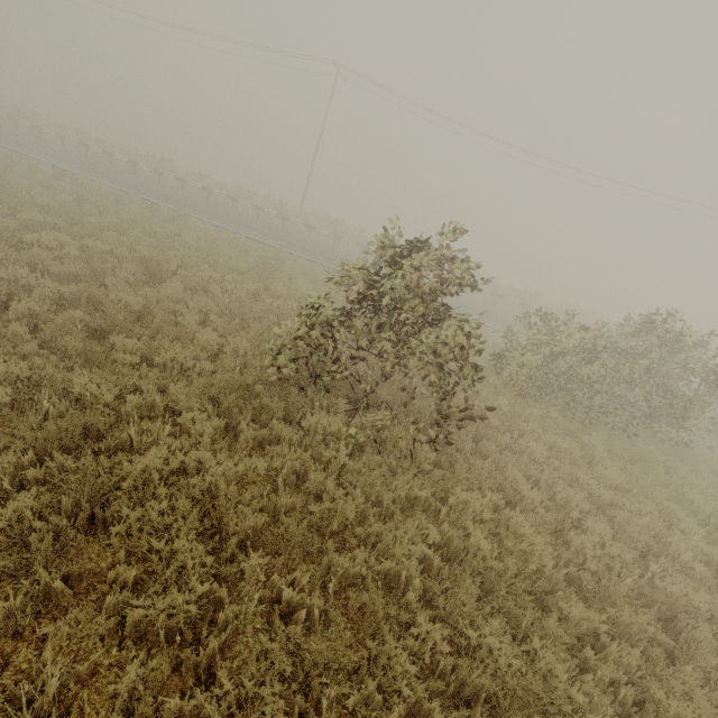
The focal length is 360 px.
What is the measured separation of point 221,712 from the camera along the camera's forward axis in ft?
8.68

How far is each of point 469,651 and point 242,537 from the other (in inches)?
107

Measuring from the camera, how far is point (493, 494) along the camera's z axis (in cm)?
598

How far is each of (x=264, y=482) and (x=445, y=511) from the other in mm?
2625

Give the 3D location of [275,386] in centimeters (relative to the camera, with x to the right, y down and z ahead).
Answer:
(-150, 49, 642)

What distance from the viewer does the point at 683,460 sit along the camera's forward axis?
9.88m

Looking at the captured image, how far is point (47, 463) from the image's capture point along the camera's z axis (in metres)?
3.96

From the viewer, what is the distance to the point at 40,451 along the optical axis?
416 cm

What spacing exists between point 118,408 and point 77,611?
2773mm

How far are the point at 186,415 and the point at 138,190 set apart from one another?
2101 cm

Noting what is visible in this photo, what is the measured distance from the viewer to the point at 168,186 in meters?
25.7

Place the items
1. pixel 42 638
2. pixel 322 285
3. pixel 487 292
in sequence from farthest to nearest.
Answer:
pixel 487 292 > pixel 322 285 > pixel 42 638

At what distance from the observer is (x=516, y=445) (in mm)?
7898

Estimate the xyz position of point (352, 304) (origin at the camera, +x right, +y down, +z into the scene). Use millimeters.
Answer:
(-106, -935, 6168)

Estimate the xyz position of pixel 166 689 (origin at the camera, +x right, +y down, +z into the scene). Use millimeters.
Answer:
(-1538, 2641, 2869)

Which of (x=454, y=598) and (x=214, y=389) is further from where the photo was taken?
(x=214, y=389)

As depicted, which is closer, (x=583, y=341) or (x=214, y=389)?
(x=214, y=389)

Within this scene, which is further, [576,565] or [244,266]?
[244,266]

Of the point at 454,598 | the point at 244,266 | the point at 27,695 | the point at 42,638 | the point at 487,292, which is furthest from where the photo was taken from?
the point at 487,292

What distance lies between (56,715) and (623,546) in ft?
23.0

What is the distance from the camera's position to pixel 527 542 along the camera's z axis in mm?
4957

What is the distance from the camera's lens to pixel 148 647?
306 cm
